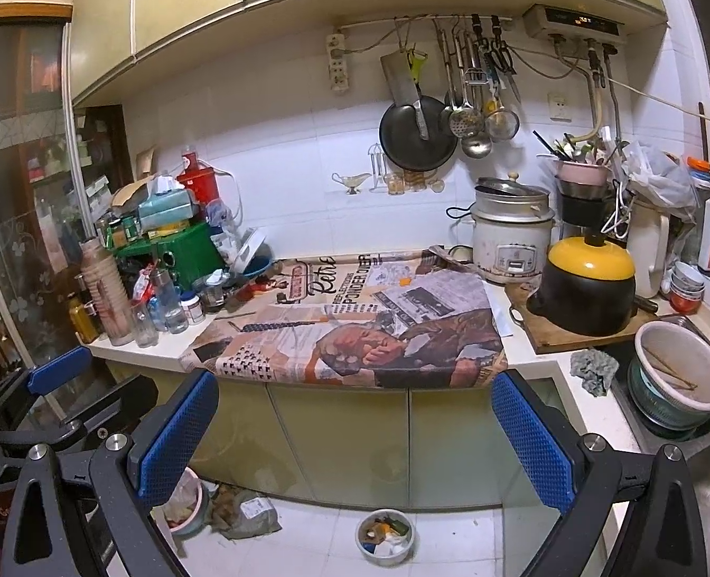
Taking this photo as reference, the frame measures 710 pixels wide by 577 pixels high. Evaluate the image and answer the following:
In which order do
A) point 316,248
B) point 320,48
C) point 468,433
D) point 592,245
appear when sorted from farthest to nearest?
point 316,248
point 320,48
point 468,433
point 592,245

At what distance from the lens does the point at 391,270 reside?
1.062 m

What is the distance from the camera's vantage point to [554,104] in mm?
781

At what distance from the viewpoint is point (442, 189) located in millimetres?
996

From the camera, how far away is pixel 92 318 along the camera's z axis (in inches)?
33.21

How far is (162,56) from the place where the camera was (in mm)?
673

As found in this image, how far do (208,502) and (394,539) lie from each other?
0.725 metres

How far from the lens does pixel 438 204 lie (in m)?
1.021

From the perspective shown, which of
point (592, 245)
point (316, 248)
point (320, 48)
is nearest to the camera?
point (592, 245)

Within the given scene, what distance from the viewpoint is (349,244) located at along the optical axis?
1132mm

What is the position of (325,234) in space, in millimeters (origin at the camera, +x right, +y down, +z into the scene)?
(-104, -191, 1131)

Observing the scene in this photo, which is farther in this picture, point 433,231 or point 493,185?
point 433,231

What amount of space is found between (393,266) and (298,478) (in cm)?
79.5

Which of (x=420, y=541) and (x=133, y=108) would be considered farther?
(x=133, y=108)

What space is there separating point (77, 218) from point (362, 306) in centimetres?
114.5

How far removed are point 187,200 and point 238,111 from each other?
1.188ft

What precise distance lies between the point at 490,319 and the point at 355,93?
779 mm

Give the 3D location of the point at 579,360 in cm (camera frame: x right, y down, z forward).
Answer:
(44.1, 14.3, 51.4)

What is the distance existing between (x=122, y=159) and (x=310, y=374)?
1280 millimetres

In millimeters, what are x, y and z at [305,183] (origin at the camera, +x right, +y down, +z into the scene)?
(-169, -360, 1060)

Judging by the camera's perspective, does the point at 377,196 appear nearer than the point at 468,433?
No

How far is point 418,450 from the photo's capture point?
0.761 meters

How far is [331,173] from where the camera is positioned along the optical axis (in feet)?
3.384
